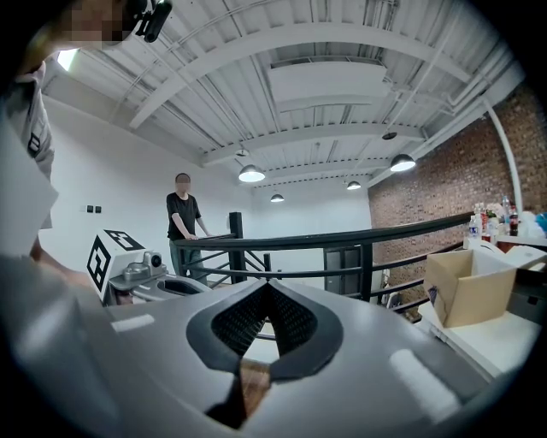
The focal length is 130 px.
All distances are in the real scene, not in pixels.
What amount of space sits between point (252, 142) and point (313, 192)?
13.295 ft

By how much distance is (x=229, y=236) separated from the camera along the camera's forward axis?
1796 millimetres

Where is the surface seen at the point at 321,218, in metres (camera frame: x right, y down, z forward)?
(2.355, 0.165, 5.686)

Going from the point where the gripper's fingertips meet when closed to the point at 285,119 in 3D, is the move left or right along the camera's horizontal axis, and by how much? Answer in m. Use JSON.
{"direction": "right", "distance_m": 0.307}

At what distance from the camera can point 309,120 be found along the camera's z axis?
7.141ft

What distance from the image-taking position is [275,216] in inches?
243.31

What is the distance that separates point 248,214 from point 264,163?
2476 mm

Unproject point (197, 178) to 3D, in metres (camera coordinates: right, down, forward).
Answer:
(-1.761, -0.889, 2.848)

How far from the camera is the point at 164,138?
1852 millimetres

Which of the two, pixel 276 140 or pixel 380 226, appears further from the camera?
pixel 380 226

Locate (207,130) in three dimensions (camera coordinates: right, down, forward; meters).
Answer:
(-1.281, -1.718, 2.205)

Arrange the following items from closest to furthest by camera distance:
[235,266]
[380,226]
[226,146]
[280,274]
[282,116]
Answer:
[280,274] < [235,266] < [282,116] < [226,146] < [380,226]

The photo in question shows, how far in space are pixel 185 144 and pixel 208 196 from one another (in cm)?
139.8

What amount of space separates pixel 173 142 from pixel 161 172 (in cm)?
71.7

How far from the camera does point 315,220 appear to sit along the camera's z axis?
574.3 centimetres

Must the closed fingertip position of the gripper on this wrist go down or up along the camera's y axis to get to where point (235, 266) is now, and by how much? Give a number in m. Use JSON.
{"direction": "down", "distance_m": 0.731}

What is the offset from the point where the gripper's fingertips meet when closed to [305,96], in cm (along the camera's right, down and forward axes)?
(46.9, -161.1, 120.6)

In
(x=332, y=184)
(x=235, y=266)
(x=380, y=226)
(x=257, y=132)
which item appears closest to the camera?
(x=235, y=266)

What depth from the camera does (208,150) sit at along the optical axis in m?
2.926

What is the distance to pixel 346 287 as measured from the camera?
17.303 ft

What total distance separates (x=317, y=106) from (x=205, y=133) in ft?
7.168

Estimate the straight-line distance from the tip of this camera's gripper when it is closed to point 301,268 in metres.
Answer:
6.241

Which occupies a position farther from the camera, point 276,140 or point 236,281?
point 276,140

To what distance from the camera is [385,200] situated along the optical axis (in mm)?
4031

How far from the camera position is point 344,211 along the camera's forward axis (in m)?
5.474

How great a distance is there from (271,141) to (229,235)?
6.823ft

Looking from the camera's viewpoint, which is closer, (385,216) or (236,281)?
(236,281)
